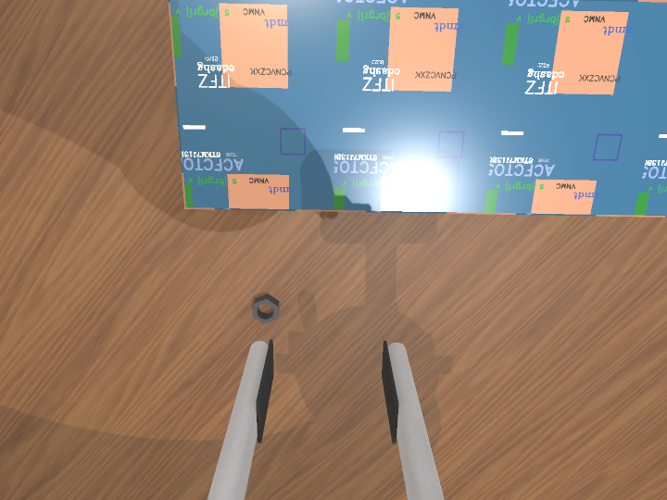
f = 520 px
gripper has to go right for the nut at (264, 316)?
No
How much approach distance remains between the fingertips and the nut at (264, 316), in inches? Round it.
4 inches
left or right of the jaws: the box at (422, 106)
Right
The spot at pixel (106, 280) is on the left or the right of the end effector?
Left
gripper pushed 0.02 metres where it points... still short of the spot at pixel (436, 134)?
Yes
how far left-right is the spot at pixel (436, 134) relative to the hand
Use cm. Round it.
4 centimetres to the right
